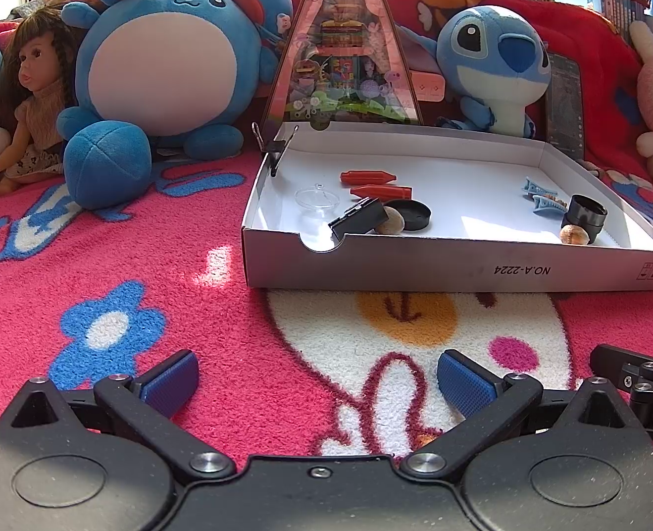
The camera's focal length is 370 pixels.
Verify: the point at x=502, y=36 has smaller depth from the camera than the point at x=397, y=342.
No.
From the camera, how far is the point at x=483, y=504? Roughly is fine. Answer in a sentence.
It's about 5 cm away.
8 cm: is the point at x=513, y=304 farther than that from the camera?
Yes.
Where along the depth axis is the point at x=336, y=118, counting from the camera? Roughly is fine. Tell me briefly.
37 cm, roughly.
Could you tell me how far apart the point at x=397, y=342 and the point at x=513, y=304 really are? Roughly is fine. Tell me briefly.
Just about 8 cm.
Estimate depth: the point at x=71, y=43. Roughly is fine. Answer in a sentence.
Its depth is about 27 cm.
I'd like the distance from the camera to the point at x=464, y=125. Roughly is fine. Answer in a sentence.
It's 37 cm away.
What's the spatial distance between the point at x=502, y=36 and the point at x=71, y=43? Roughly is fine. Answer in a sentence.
It's about 46 cm.
